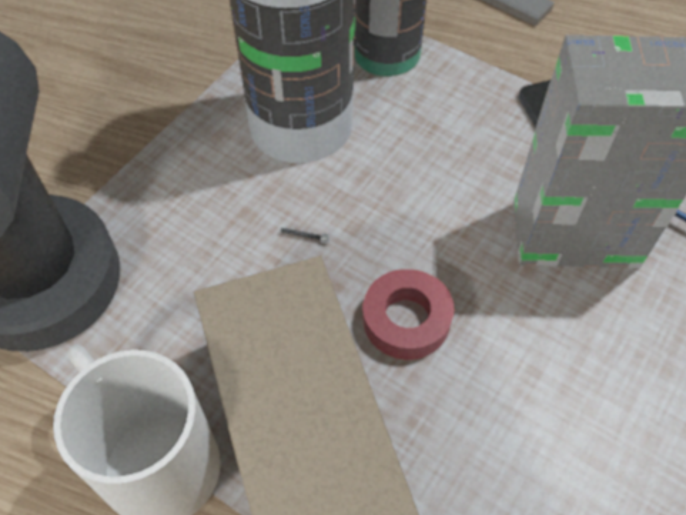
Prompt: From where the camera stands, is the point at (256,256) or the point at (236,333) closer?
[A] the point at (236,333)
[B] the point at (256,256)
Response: A

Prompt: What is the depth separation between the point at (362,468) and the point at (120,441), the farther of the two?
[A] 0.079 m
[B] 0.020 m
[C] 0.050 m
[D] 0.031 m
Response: A

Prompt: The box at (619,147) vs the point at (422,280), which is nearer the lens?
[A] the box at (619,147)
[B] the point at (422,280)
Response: A

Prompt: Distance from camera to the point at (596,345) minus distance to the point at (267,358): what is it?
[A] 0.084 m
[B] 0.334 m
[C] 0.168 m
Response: A

